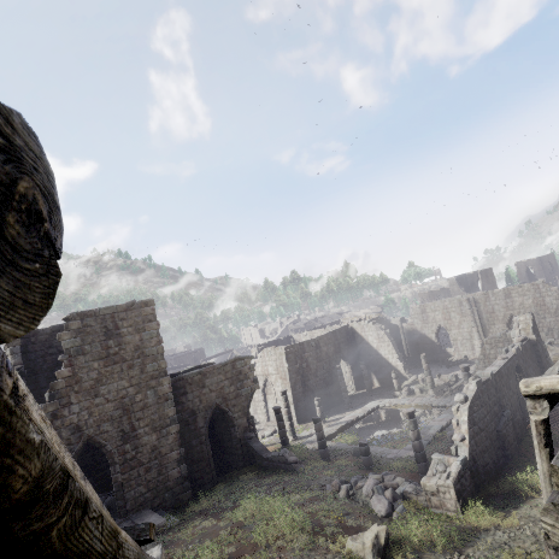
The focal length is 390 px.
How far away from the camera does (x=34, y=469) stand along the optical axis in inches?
43.0

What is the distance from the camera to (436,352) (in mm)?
45453

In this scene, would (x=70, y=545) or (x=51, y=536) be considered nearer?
(x=51, y=536)

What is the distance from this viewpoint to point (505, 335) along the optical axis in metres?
30.4

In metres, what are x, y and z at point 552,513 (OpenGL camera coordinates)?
(3.64, -3.10, -5.04)

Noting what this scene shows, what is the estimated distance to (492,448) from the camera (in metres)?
17.3

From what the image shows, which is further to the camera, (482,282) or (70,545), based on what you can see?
(482,282)

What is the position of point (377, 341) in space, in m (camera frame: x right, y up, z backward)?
(10.46, -6.42, -40.13)

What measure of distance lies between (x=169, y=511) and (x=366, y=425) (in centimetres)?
1625

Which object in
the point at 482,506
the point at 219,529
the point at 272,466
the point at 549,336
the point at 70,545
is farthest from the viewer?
the point at 549,336

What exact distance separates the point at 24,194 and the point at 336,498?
19059 millimetres

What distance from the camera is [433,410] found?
29955mm

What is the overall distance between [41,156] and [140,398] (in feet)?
71.1

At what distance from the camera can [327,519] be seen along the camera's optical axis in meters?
14.8

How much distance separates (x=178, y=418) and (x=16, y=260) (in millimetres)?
23687

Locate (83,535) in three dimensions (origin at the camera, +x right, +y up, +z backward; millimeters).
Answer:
(-708, -936, -1583)

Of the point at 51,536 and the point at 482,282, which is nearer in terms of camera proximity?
the point at 51,536

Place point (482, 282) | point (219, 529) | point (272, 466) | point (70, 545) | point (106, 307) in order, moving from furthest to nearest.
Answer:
point (482, 282) > point (272, 466) > point (106, 307) > point (219, 529) > point (70, 545)

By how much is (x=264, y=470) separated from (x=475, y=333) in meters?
29.1

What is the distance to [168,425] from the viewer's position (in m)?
21.2

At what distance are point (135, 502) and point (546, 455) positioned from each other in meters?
17.8

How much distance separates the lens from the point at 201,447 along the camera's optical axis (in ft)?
75.9

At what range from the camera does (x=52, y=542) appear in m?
1.36
